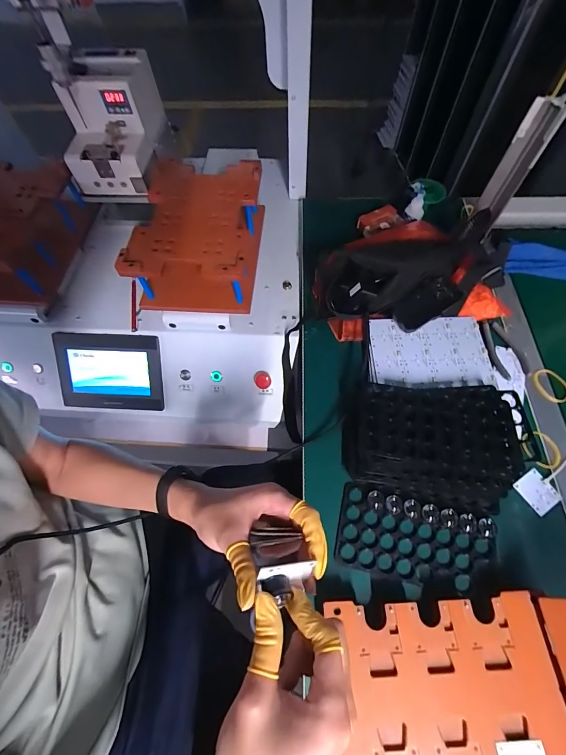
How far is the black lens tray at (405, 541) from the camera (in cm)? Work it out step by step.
Opposite edges: (336, 529), (495, 562)
True span ≈ 21.1 cm
Apparent span = √((495 − 336)² + (562 − 529)²) = 162 px
Focal length ≈ 330 px
Depth = focal length × true span / apparent span = 330 × 21.1 / 162 = 43.0 cm
